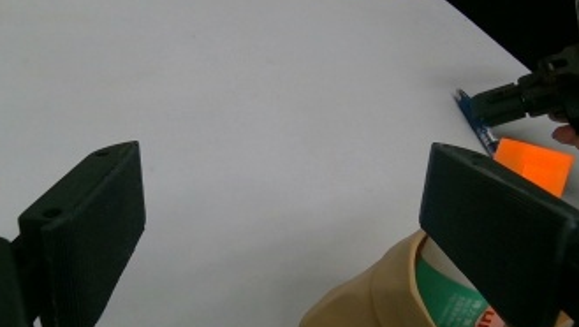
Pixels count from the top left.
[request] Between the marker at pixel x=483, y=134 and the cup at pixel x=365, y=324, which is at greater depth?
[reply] The marker.
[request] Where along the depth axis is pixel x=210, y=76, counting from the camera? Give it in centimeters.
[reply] ~27.2 centimeters.
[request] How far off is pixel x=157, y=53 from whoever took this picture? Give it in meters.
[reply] ~0.266 meters.
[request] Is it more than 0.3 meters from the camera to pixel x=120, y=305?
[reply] No.
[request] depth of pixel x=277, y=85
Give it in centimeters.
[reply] ~29.8 centimeters.
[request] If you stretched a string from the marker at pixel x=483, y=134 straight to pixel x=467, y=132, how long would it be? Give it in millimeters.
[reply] ~13 millimeters.
